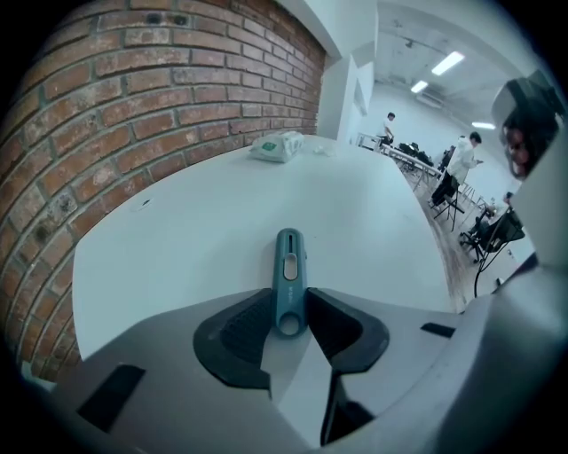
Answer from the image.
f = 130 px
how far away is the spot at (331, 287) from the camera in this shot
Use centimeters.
The spot at (331, 287) sits about 11.6 cm away.

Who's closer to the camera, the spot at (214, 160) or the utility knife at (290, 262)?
I'd say the utility knife at (290, 262).

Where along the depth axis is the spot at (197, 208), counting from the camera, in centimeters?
Roughly 18.6 cm from the viewpoint.

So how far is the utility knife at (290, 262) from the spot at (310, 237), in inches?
2.2 in or so.

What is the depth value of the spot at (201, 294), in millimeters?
About 103 mm.

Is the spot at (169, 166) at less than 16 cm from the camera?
Nope

